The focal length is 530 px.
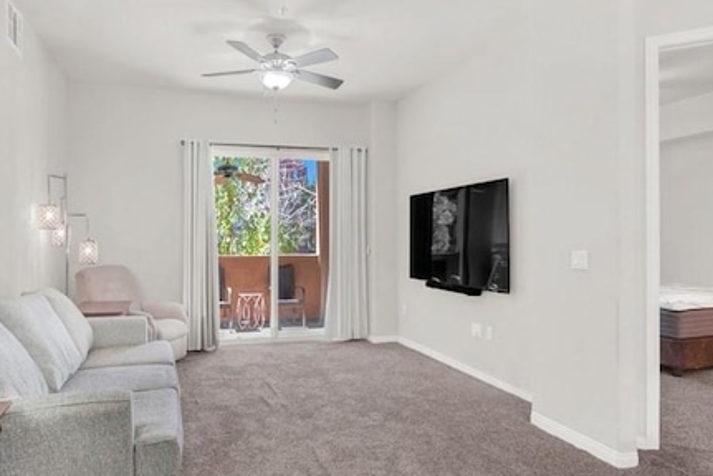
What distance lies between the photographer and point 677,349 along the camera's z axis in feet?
16.2

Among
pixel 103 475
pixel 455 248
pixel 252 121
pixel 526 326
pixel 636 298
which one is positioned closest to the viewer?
pixel 103 475

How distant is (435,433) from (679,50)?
8.88 ft

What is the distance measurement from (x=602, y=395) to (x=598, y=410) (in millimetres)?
98

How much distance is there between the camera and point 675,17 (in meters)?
3.20

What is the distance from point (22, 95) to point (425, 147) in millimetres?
3832

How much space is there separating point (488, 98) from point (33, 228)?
395cm

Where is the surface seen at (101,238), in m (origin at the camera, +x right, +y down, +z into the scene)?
(-2.76, 0.01, 5.54)

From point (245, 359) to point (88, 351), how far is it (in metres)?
2.05

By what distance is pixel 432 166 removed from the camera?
5706 mm

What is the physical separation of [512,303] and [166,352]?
9.03 ft

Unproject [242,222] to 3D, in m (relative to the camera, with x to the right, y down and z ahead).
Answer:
(-1.37, -0.19, 6.25)

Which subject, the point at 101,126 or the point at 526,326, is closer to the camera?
the point at 526,326

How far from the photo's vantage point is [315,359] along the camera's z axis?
540 centimetres

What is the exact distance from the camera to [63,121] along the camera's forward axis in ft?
17.2

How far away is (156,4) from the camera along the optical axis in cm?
371

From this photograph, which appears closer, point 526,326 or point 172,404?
point 172,404

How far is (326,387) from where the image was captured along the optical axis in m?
4.39

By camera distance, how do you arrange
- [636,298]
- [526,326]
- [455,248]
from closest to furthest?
[636,298], [526,326], [455,248]

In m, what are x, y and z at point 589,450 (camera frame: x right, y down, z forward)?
(1.31, 1.21, 3.14)

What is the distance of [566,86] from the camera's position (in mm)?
3375

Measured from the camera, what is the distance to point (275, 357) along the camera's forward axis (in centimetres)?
543
